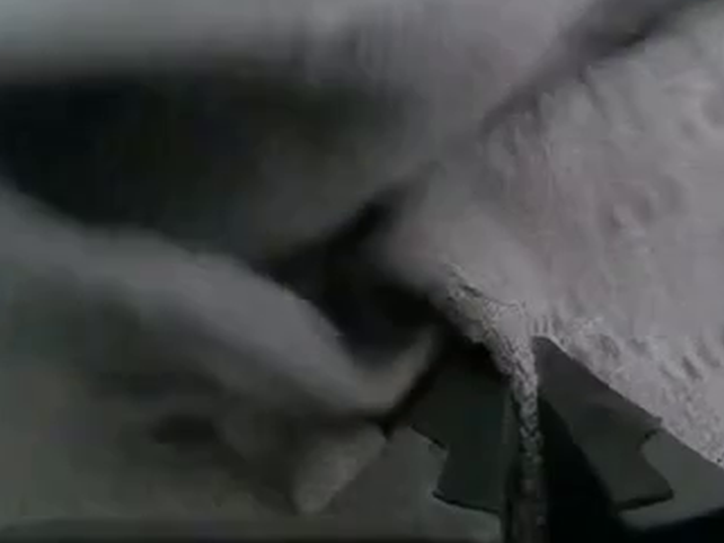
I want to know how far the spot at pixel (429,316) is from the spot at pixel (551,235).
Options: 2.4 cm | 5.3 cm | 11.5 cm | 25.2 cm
2.4 cm

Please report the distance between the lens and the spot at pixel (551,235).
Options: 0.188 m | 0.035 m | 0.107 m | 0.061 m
0.107 m

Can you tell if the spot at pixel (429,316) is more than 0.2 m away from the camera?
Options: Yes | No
No

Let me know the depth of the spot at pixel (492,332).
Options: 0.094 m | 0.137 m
0.094 m

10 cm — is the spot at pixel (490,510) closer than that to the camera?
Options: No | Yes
Yes

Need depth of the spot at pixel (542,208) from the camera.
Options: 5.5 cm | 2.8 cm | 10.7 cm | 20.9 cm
10.7 cm

